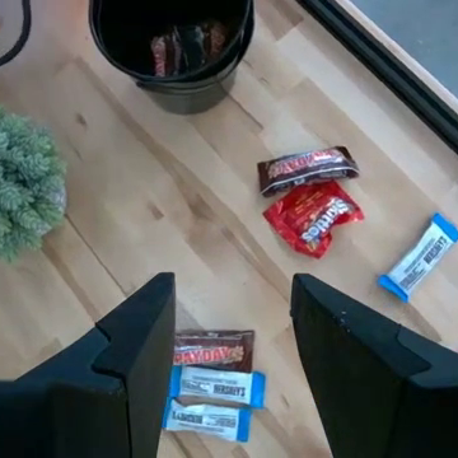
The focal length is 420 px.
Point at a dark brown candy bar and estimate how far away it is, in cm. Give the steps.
Pixel: (327, 164)
Endpoints: (260, 179), (352, 160)
Size in the image = √((352 − 260)² + (179 − 160)²) = 94 px
True size ≈ 9.5 cm
Depth = focal length × true size ÷ size in the image = 420 × 9.5 ÷ 94 = 42.4 cm
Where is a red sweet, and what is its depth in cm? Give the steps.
Pixel: (316, 208)
Endpoints: (286, 240), (342, 189)
Size in the image = √((342 − 286)² + (240 − 189)²) = 76 px
True size ≈ 7.7 cm
Depth = focal length × true size ÷ size in the image = 420 × 7.7 ÷ 76 = 42.6 cm
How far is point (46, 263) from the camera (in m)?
0.463
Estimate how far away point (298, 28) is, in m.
0.464
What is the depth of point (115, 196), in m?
0.464
